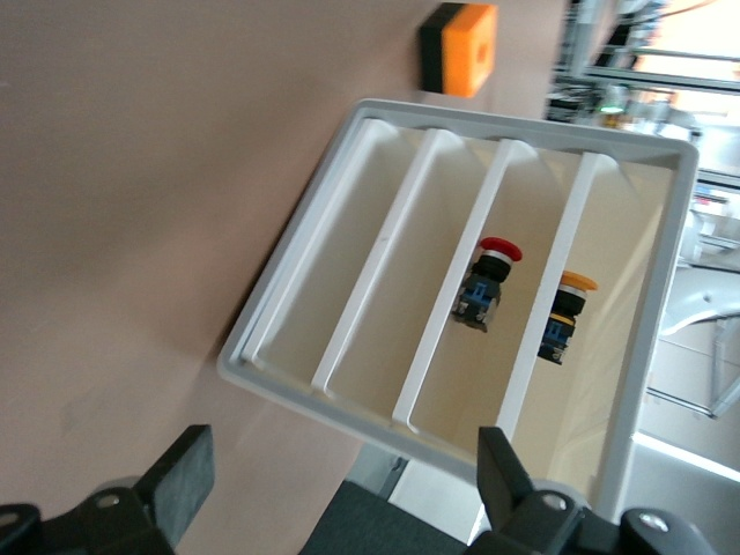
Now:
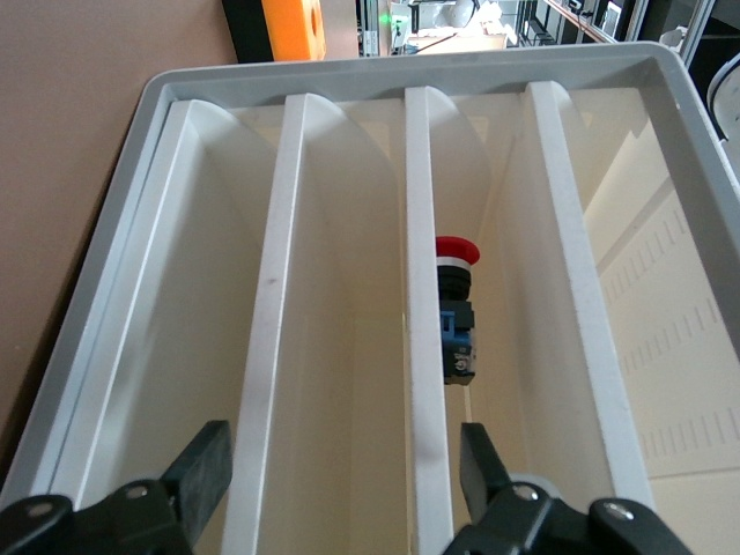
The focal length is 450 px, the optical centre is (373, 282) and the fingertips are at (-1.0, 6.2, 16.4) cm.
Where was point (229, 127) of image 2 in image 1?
[393, 137]
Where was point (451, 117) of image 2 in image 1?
[532, 161]
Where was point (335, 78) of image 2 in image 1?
[461, 124]
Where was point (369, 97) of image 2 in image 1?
[481, 137]
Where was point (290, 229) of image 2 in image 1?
[404, 212]
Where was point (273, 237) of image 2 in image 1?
[392, 215]
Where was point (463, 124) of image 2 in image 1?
[541, 166]
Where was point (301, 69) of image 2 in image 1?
[442, 114]
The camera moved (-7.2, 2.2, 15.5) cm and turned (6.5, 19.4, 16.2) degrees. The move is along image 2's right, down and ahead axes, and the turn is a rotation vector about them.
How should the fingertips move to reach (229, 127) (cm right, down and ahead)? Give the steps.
In image 1: (393, 137)
Lens distortion: small
Without the rotation = (393, 137) rotated by (-6.5, -19.4, -16.2) degrees = (204, 207)
Shift in y = 207 - 127 = 80 px
Pixels from centre = 207 - 282 = -75 px
Depth = (focal length · move down - pixels from centre · move ahead) / shift = (450 · 2.2 - (-75) · 15.5) / 80 = (990 - (-1162.5)) / 80 = 2152.5 / 80 = 26.9 cm
Right of the camera = (x - centre x) · depth / focal length = (229 - 373) · 26.9 / 450 = -8.6 cm
Down from the camera = (y - centre y) · depth / focal length = (127 - 282) · 26.9 / 450 = -9.3 cm
From the fingertips = (right, down, depth) - fingertips = (-8.6, -9.3, 26.9) - (-1.0, 6.2, 16.4) = (-7.6, -15.5, 10.5) cm
Would closing now pinch that exact spot? no
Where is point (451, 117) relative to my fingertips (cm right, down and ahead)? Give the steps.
In image 1: (532, 161)
Lens distortion: small
Without the rotation = (532, 161) rotated by (-6.5, -19.4, -16.2) degrees = (344, 203)
Shift in x = 344 - 451 = -107 px
Pixels from centre = 344 - 373 = -29 px
Depth = (focal length · move right - pixels from centre · move ahead) / shift = (450 · (-7.2) - (-29) · 15.5) / (-107) = (-3240 - (-449.5)) / (-107) = -2790.5 / (-107) = 26.1 cm
Right of the camera = (x - centre x) · depth / focal length = (451 - 373) · 26.1 / 450 = 4.5 cm
Down from the camera = (y - centre y) · depth / focal length = (117 - 282) · 26.1 / 450 = -9.6 cm
From the fingertips = (right, down, depth) - fingertips = (4.5, -9.6, 26.1) - (-1.0, 6.2, 16.4) = (5.5, -15.8, 9.7) cm
Would closing now pinch that exact spot? no
